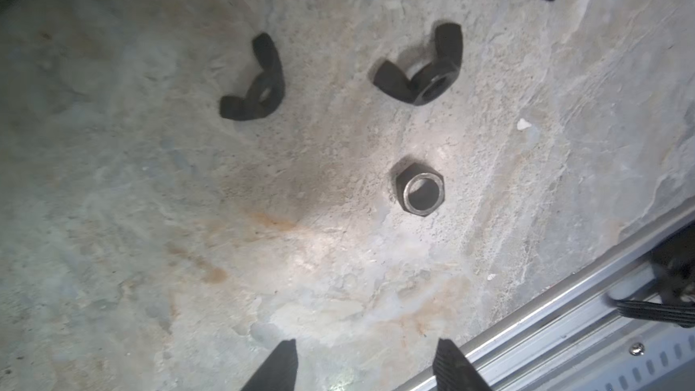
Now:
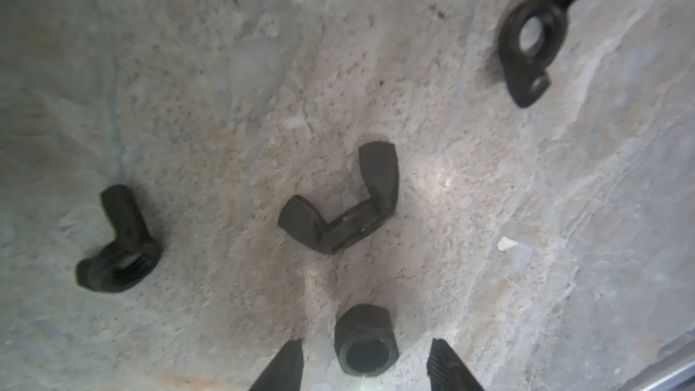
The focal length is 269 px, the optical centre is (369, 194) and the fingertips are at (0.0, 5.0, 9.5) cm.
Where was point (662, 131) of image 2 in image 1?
[631, 47]
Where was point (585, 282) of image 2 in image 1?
[573, 164]
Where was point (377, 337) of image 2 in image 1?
[432, 178]
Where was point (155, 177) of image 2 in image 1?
[289, 34]
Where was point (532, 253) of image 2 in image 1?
[540, 135]
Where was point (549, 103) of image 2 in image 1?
[561, 14]
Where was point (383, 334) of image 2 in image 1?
[436, 177]
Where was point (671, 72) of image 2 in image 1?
[639, 2]
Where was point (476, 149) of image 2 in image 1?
[511, 43]
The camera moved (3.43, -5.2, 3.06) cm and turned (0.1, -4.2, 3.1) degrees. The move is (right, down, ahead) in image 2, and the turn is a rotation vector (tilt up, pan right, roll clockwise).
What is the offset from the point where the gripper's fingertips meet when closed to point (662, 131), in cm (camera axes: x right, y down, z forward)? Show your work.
In image 1: (631, 47)
Lens distortion: small
Corrected for the turn = (631, 47) rotated by (-0.1, 4.2, -3.1) degrees = (663, 21)
Shift in y = 21 − 131 = -110 px
Pixels from centre = 21 − 194 = -173 px
Depth = (focal length × move down − pixels from centre × move ahead) / shift = (269 × (-5.2) − (-173) × 3.06) / (-110) = (-1398.8 − (-529.38)) / (-110) = -869.42 / (-110) = 7.9 cm
Right of the camera = (x − centre x) × depth / focal length = (662 − 369) × 7.9 / 269 = 8.6 cm
Down from the camera = (y − centre y) × depth / focal length = (131 − 194) × 7.9 / 269 = -1.9 cm
Offset = (right, down, depth) − fingertips = (8.6, -1.9, 7.9) − (0.0, 5.0, 9.5) = (8.6, -6.9, -1.6) cm
Is that point where the fingertips would close? no
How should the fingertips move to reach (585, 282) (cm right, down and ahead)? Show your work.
In image 1: (573, 164)
Lens distortion: small
Corrected for the turn = (573, 164) rotated by (-0.1, 4.2, -3.1) degrees = (604, 150)
Shift in y = 150 − 282 = -132 px
Pixels from centre = 150 − 194 = -44 px
Depth = (focal length × move down − pixels from centre × move ahead) / shift = (269 × (-5.2) − (-44) × 3.06) / (-132) = (-1398.8 − (-134.64)) / (-132) = -1264.16 / (-132) = 9.6 cm
Right of the camera ≈ 7.7 cm
Down from the camera ≈ 2.9 cm
Offset = (right, down, depth) − fingertips = (7.7, 2.9, 9.6) − (0.0, 5.0, 9.5) = (7.7, -2.1, 0.1) cm
Is that point where the fingertips would close? no
